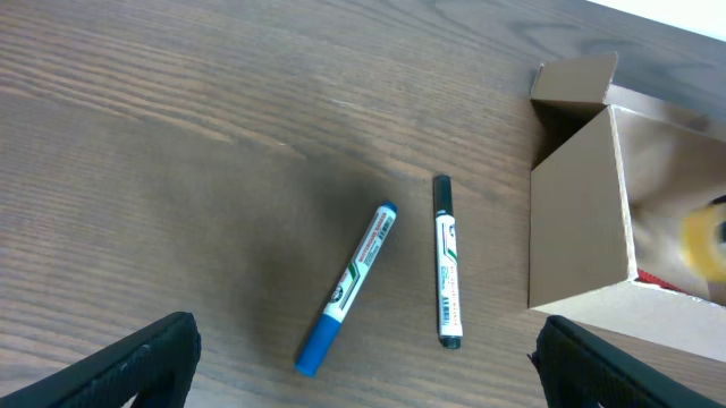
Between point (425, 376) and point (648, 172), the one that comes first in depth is point (425, 376).
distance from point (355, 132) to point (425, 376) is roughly 21.0 centimetres
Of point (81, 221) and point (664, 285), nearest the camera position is point (81, 221).
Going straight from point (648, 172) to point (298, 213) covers 30.4 centimetres.
